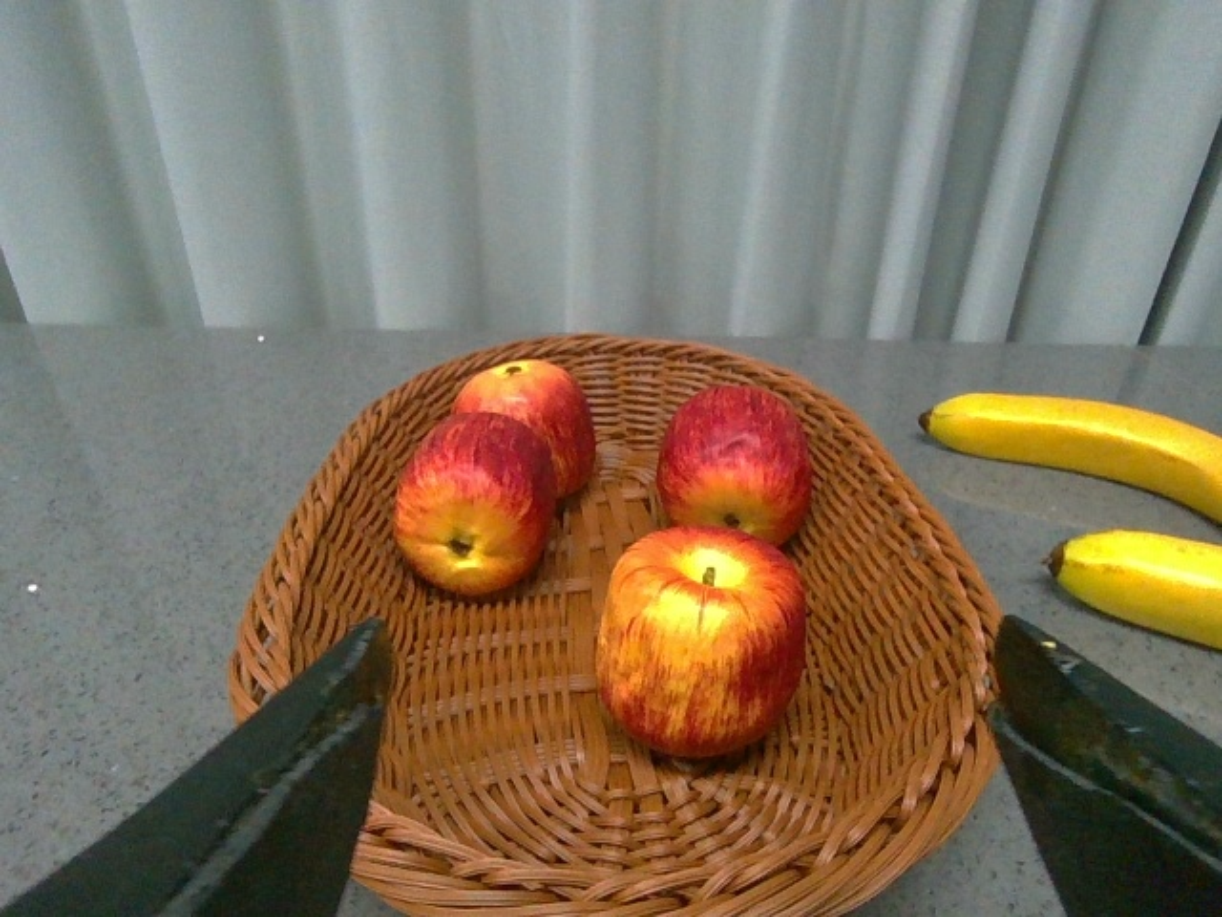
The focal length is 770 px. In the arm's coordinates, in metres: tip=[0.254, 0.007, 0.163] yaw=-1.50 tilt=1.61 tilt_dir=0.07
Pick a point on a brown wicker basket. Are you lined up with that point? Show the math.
Brown wicker basket: pixel (289, 595)
Going straight down, the gripper lands: below the image
Offset right in the image ≈ -0.109 m
Offset up in the image ≈ 0.114 m
Image right, in the arm's axes = (cos(yaw), sin(yaw)) = (cos(-1.50), sin(-1.50)) = (0.071, -0.997)
Image up, in the arm's axes = (-sin(yaw), cos(yaw)) = (0.997, 0.071)
Move = offset right × image right + offset up × image up = -0.109 × (0.071, -0.997) + 0.114 × (0.997, 0.071) = (0.106, 0.117) m
New position = tip + move = (0.254, 0.007) + (0.106, 0.117) = (0.360, 0.124) m
Distance to move = √(0.106² + 0.117²) = 0.158 m
Lined up (within 0.02 m)? 0.158 ≥ 0.02, so no
